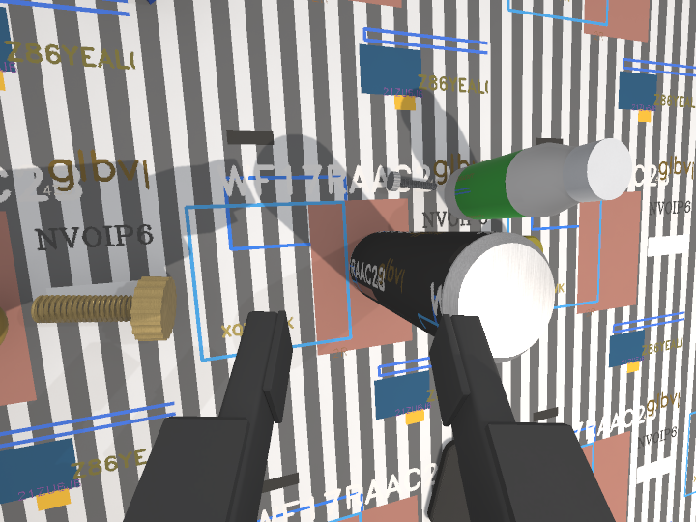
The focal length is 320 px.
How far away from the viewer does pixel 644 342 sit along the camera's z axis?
1.125 ft

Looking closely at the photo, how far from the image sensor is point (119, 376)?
0.690 ft

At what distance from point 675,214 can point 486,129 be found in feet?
0.804

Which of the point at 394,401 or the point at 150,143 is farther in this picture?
the point at 394,401

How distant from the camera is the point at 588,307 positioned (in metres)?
0.317

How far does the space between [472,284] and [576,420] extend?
31.6 centimetres

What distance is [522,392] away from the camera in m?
0.304

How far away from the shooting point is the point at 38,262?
193 mm

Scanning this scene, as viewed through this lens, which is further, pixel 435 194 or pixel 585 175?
pixel 435 194

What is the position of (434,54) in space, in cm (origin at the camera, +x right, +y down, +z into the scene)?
(6.7, -15.9, 25.0)

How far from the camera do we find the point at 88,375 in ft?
0.674

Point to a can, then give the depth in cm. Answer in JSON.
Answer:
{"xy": [460, 282], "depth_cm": 11.9}

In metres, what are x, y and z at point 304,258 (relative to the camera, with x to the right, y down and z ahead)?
(-0.032, -0.002, 0.236)

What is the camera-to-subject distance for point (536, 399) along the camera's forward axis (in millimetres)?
309

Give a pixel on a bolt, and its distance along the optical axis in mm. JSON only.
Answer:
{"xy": [406, 183], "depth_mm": 242}

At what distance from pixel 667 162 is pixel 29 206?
53.3 centimetres

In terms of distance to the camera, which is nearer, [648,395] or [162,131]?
[162,131]

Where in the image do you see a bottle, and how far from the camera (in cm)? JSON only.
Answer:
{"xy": [539, 181], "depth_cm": 17.9}

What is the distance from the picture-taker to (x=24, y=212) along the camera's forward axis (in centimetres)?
18.9

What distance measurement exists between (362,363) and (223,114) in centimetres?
20.5
